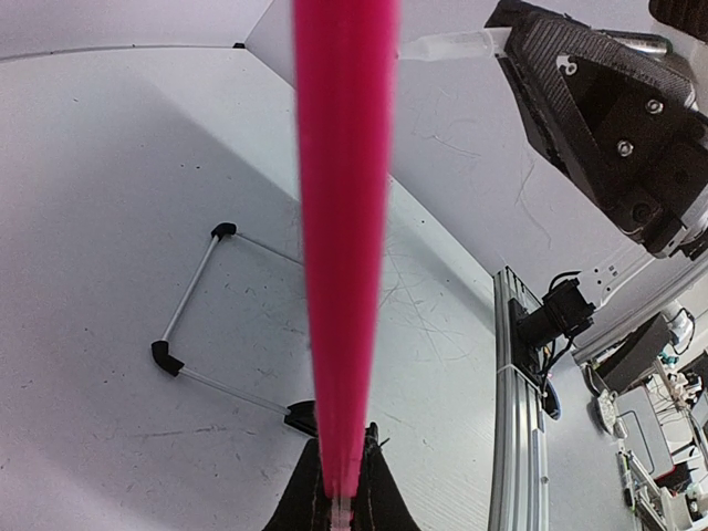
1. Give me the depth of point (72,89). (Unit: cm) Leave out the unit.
31
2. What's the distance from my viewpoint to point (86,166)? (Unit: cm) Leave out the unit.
27
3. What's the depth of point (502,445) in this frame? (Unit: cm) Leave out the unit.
39
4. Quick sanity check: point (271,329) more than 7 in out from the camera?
yes
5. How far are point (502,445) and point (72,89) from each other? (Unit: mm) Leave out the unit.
649
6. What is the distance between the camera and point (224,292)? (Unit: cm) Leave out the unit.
30
